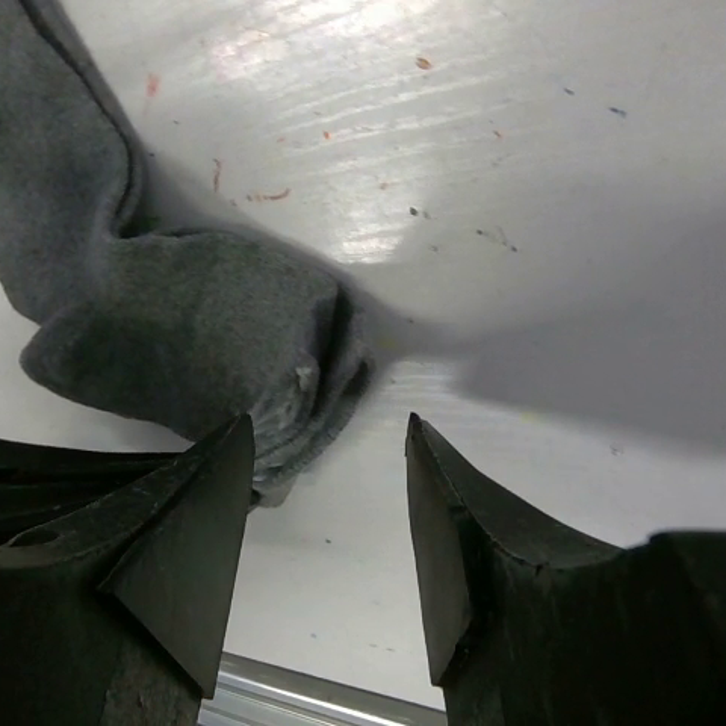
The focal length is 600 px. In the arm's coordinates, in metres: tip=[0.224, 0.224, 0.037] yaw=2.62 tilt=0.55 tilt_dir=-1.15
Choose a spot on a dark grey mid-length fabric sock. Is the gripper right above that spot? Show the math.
Dark grey mid-length fabric sock: pixel (183, 331)
Going straight down, the gripper lands at: (370, 383)
Error right in the picture ≈ -0.058 m
Error up in the picture ≈ 0.007 m
Picture right, in the arm's axes = (cos(yaw), sin(yaw)) = (cos(2.62), sin(2.62)) = (-0.867, 0.498)
Picture up, in the arm's axes = (-sin(yaw), cos(yaw)) = (-0.498, -0.867)
Move = error right × picture right + error up × picture up = -0.058 × (-0.867, 0.498) + 0.007 × (-0.498, -0.867) = (0.047, -0.035) m
New position = tip + move = (0.224, 0.224) + (0.047, -0.035) = (0.271, 0.189) m
Distance to move = √(0.047² + (-0.035)²) = 0.059 m
Lined up (within 0.02 m)? 0.059 ≥ 0.02, so no
